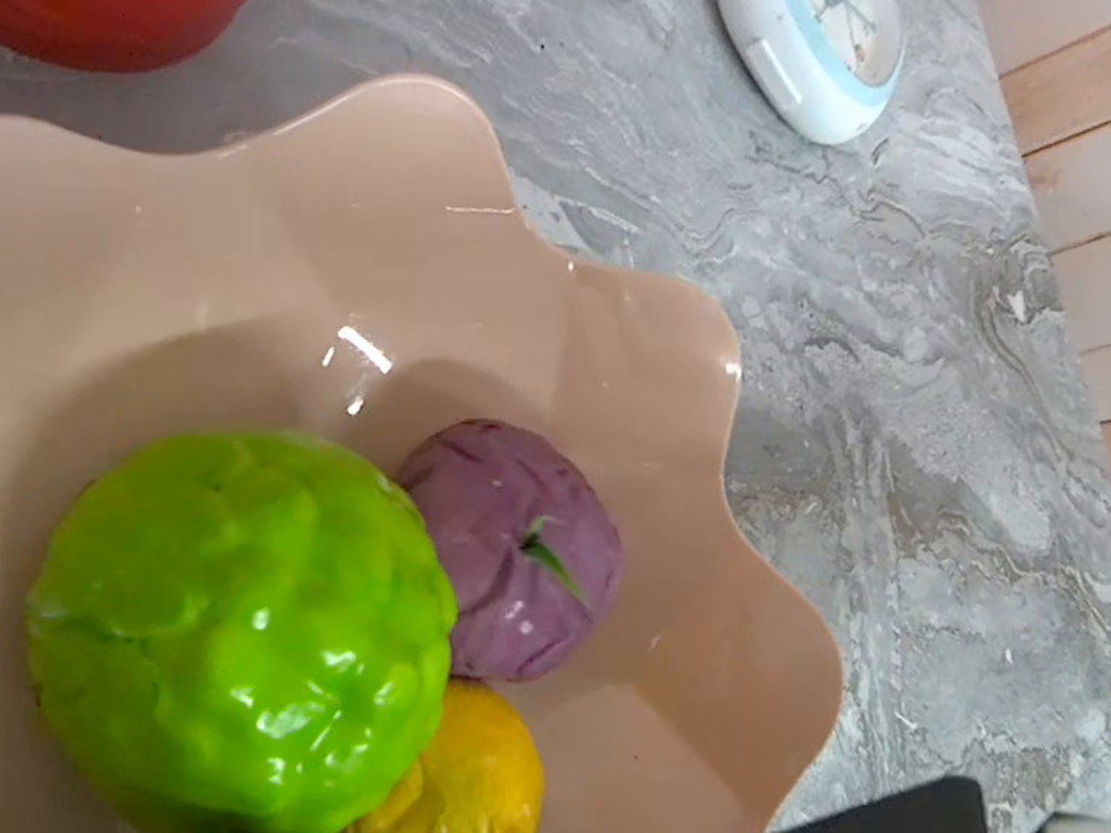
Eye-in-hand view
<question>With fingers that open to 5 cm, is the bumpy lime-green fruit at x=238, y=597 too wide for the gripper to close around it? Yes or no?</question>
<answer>Yes</answer>
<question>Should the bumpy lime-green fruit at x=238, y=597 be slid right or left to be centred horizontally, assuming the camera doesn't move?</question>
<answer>Right</answer>
